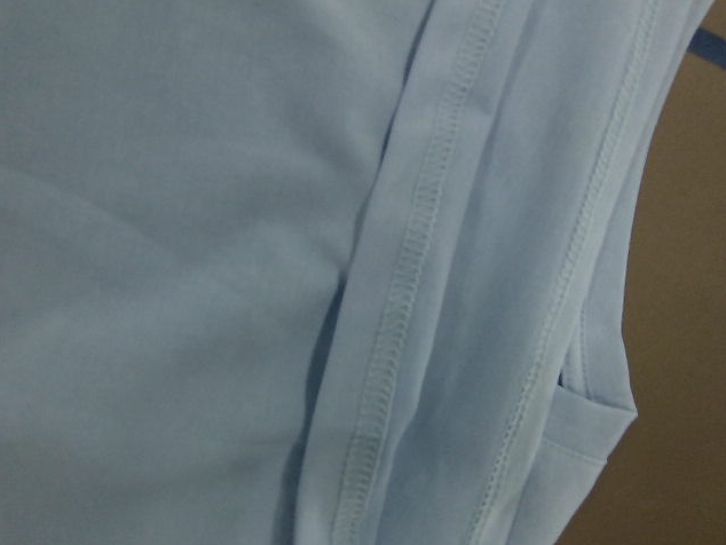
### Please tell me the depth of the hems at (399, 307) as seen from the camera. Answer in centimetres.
The distance from the camera to the hems at (399, 307) is 15.9 cm.

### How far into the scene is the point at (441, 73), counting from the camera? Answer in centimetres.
The estimated depth of the point at (441, 73) from the camera is 16.0 cm.

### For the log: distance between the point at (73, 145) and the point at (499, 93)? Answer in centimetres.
The straight-line distance between the point at (73, 145) and the point at (499, 93) is 12.3 cm.

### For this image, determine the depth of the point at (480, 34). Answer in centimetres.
The point at (480, 34) sits 16.2 cm from the camera.

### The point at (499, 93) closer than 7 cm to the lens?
no

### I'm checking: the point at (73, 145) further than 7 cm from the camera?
yes

